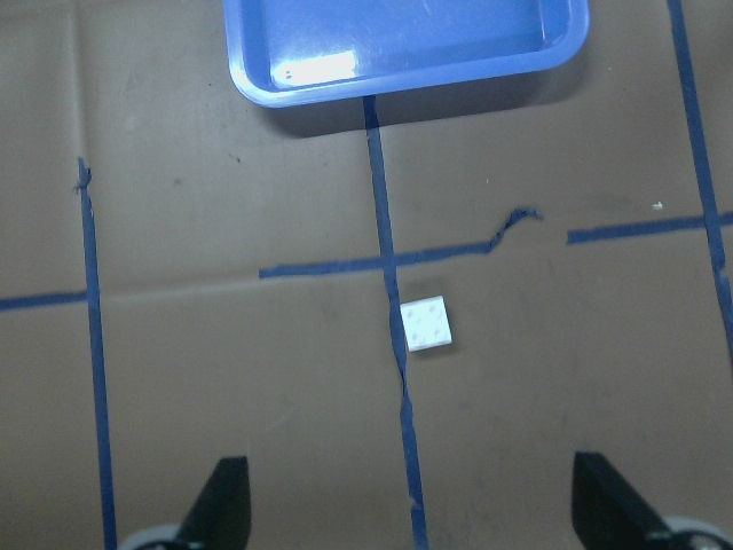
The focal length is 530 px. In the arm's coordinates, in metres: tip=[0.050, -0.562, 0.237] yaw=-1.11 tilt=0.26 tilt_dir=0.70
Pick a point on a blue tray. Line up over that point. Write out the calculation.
Blue tray: at (299, 52)
Spot straight below the gripper: (408, 396)
Gap right in the image ~ -0.079 m
Gap up in the image ~ 0.275 m
Image right, in the arm's axes = (cos(yaw), sin(yaw)) = (cos(-1.11), sin(-1.11)) = (0.445, -0.896)
Image up, in the arm's axes = (-sin(yaw), cos(yaw)) = (0.896, 0.445)
Move = gap right * image right + gap up * image up = -0.079 * (0.445, -0.896) + 0.275 * (0.896, 0.445) = (0.211, 0.193) m
Goal = tip + move = (0.050, -0.562) + (0.211, 0.193) = (0.261, -0.369) m
Distance to move = sqrt(0.211**2 + 0.193**2) = 0.286 m
Lined up already (within 0.02 m)? 0.286 >= 0.02, so no
